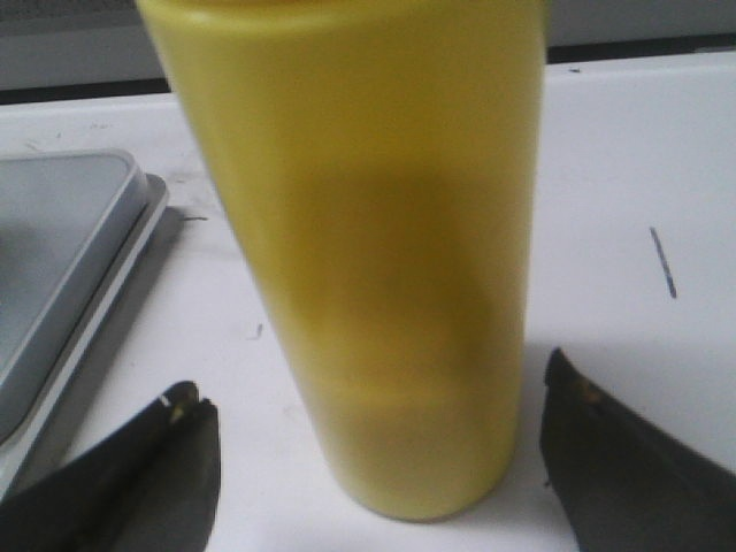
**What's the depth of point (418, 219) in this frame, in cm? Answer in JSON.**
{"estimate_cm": 8.9}

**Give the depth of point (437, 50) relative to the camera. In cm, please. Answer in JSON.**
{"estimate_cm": 7.2}

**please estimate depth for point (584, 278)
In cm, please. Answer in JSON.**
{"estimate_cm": 21.8}

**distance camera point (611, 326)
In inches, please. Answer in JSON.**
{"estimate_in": 7.9}

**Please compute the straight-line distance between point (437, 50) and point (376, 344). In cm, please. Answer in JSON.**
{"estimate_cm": 5.8}

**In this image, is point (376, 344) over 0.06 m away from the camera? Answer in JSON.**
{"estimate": true}

